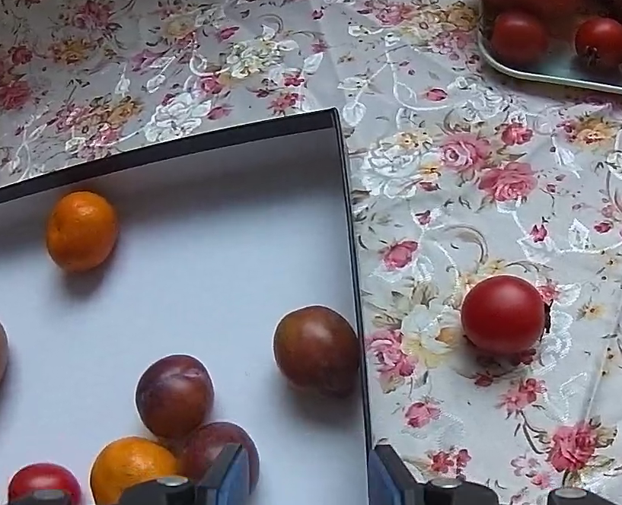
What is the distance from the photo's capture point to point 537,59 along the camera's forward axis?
0.297 m

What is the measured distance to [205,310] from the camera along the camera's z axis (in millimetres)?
272

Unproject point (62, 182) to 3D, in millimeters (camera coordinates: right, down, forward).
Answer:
(-137, -42, 292)

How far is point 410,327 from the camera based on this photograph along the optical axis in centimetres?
25.0

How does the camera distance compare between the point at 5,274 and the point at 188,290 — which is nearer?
the point at 188,290

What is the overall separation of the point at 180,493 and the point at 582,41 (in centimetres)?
30.8

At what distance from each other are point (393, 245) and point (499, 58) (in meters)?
0.132

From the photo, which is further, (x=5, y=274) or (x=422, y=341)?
(x=5, y=274)

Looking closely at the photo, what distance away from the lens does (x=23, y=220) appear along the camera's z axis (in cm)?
31.5

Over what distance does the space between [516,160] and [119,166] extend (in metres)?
0.204

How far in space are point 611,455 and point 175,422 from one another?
0.611 feet

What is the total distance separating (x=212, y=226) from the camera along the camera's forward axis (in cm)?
29.3

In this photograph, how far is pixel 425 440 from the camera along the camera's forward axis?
0.740 feet

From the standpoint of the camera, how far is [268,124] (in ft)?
0.871

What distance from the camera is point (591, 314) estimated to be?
23.3cm

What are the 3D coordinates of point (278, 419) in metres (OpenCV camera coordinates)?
(-0.014, 0.073, 0.241)

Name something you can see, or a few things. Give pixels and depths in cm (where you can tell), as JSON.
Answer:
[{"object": "dark plum", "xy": [218, 449]}, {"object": "orange", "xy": [134, 469]}, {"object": "tomato", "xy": [504, 314], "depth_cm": 21.8}, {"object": "pale plate", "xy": [620, 81], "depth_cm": 28.5}]

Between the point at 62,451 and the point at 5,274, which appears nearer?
the point at 62,451
